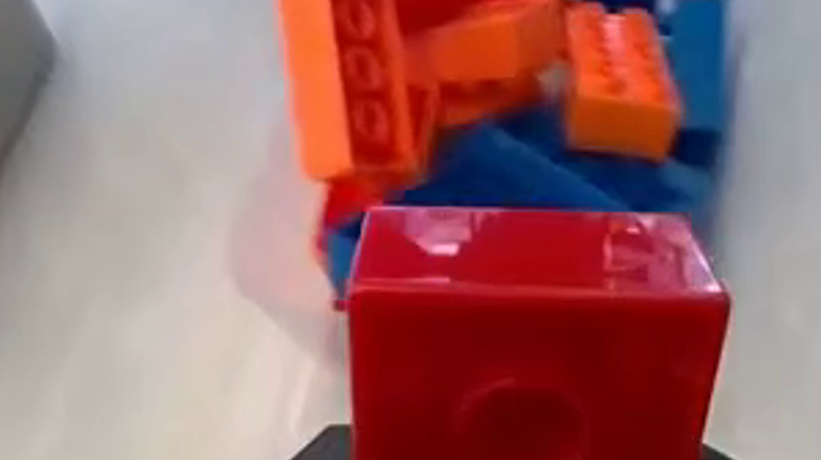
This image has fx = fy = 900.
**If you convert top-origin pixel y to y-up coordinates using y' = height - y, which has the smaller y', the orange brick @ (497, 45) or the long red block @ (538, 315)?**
the long red block

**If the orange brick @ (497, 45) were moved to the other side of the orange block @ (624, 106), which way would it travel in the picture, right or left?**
right

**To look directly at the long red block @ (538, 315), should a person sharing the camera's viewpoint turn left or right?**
right

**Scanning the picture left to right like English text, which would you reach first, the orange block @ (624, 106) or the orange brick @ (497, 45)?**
the orange brick

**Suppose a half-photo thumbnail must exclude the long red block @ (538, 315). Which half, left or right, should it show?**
left

